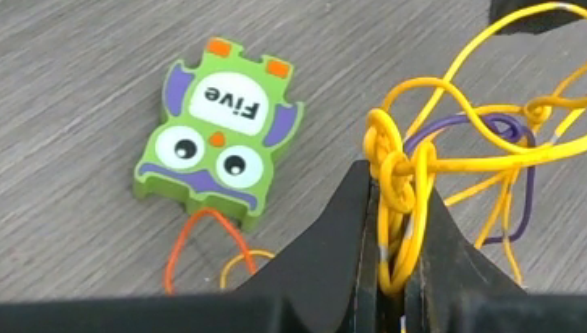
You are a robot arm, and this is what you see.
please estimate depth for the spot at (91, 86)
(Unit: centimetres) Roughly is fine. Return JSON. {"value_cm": 29}
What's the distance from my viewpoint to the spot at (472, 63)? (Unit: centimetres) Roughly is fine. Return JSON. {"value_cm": 34}
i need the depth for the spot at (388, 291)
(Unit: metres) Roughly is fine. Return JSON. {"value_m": 0.11}
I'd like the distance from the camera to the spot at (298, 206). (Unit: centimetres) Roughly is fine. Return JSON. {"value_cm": 29}
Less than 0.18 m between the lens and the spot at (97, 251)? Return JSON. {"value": false}
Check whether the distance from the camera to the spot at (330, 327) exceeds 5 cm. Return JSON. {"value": true}
